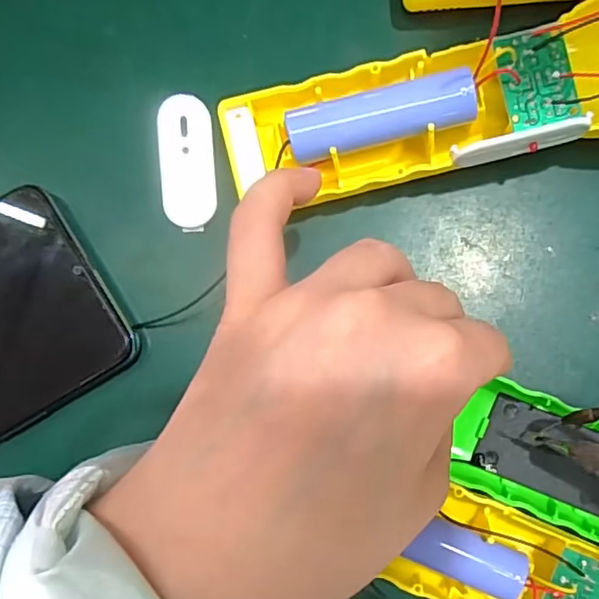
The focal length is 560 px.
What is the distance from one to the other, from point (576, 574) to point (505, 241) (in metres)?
0.13

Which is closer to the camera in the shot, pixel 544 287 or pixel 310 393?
pixel 310 393

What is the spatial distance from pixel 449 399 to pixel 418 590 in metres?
0.10

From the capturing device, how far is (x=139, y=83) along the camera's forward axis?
237mm

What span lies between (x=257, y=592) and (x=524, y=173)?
0.18 m

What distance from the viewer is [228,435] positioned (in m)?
0.13

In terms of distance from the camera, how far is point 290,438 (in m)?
0.12

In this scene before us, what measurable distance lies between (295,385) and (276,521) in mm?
30

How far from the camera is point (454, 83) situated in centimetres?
19.3

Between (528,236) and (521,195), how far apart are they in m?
0.02

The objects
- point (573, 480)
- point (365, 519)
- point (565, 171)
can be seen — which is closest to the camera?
point (365, 519)

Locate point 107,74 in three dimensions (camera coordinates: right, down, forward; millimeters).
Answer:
(-70, -83, 241)

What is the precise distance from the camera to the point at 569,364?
0.690 feet

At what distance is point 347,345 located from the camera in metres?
0.13

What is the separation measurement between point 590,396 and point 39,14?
0.849 ft

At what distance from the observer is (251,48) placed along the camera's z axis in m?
0.23

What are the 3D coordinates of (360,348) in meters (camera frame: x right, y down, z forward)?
(0.015, 0.012, 0.127)

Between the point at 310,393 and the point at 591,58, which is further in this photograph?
the point at 591,58

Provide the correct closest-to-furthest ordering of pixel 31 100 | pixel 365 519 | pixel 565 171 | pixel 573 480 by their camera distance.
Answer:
pixel 365 519, pixel 573 480, pixel 565 171, pixel 31 100

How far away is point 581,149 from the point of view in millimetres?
220

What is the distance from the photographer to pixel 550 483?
0.648ft

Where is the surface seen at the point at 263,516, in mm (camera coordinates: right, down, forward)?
(-7, 47, 117)

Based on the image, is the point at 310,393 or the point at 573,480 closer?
the point at 310,393
